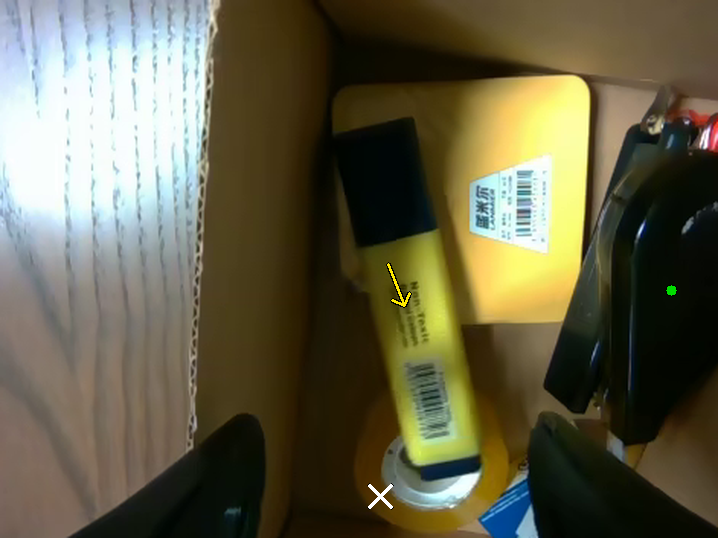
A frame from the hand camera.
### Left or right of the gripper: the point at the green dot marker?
right

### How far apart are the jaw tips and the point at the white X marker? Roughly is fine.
about 10 centimetres

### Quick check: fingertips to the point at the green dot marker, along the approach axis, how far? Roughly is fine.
about 5 centimetres

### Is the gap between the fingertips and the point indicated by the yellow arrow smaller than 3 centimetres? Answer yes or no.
no

